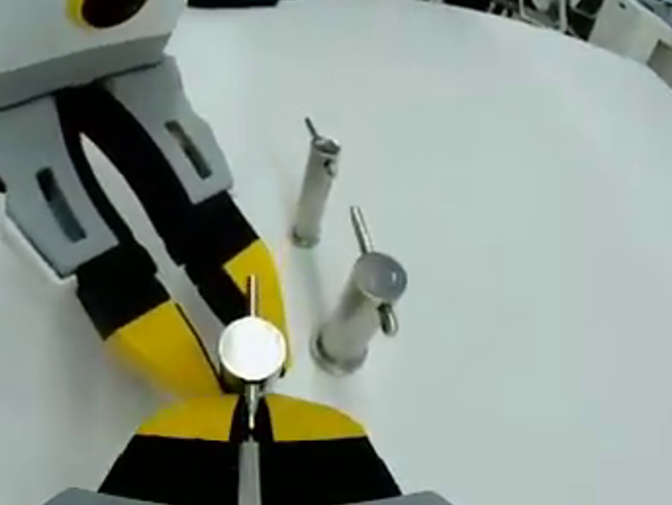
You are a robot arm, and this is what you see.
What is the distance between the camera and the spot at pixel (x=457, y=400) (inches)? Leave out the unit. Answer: 7.4
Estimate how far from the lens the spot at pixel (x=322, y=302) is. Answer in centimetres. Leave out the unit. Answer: 20.4
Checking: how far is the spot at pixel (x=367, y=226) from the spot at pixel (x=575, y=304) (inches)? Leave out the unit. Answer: 5.9
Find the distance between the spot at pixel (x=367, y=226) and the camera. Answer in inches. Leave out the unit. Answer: 9.5
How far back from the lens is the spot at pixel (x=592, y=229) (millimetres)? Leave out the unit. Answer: 291
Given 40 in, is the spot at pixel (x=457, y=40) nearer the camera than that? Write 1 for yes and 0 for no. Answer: 1
